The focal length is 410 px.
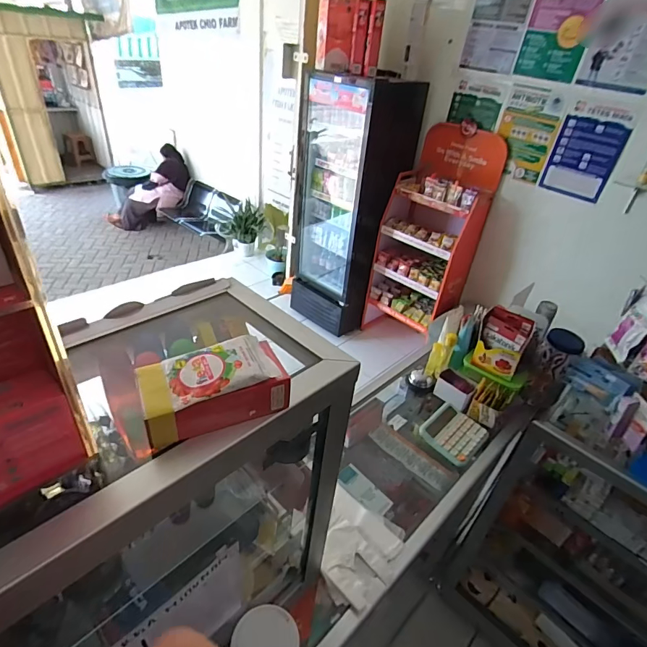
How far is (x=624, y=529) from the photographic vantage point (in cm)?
115.3

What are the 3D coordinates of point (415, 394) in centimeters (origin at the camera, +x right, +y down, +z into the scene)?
(30.3, 23.4, 134.7)

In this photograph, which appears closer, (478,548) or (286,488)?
(286,488)

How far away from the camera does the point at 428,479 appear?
1133mm

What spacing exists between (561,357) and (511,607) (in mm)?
1045

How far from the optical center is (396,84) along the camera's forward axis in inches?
98.97

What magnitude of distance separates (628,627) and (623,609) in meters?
0.061

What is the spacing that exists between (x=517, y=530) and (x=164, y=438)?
1.492m

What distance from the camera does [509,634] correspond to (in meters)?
1.513

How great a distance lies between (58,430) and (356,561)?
2.087ft

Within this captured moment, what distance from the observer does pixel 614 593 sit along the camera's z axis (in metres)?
1.265

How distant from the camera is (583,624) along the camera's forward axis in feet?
4.443

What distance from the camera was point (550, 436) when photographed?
117.0cm

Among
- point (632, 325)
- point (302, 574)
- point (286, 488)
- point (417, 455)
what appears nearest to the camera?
point (286, 488)

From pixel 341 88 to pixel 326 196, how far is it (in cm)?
65.8

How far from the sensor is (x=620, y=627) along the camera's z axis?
4.210 feet

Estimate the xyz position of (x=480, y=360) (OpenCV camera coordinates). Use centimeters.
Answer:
(42.7, 10.0, 111.7)

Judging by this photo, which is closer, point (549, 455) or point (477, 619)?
point (549, 455)

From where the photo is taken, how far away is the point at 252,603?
588mm

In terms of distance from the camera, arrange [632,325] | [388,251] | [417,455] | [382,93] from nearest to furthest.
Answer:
[632,325], [417,455], [382,93], [388,251]

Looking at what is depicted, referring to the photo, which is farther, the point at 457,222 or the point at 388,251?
the point at 388,251

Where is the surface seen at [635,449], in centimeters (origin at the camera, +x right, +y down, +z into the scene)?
(77.4, 31.3, 101.6)

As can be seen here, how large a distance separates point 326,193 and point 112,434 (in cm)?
256.7
